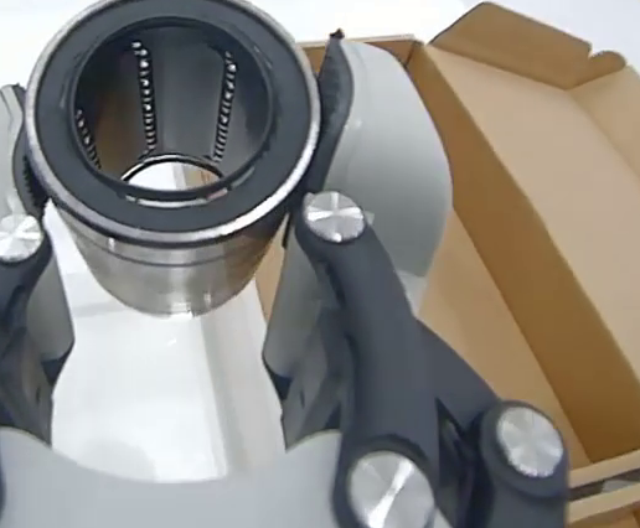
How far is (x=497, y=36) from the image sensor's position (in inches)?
20.15

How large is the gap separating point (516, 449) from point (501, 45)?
1.655 ft

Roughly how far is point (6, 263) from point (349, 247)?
49 millimetres

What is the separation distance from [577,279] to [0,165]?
374 millimetres

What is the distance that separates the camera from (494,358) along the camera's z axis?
441 mm

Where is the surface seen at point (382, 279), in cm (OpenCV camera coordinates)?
(0.8, 0.2, 8.9)

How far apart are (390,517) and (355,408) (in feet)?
0.042

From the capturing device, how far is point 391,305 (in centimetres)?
8.7

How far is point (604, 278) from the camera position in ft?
1.372

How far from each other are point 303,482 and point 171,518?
0.54 inches

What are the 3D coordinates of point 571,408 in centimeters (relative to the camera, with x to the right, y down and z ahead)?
(14.9, 8.4, 43.0)

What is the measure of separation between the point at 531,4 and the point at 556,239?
5.212ft

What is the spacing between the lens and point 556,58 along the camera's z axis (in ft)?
1.847

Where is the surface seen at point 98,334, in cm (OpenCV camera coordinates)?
(-14.1, 4.6, 38.3)

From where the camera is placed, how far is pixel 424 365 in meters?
0.082

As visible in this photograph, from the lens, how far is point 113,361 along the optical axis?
14.91 inches

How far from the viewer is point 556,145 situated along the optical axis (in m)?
0.511

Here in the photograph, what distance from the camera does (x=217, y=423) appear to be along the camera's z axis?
1.243ft
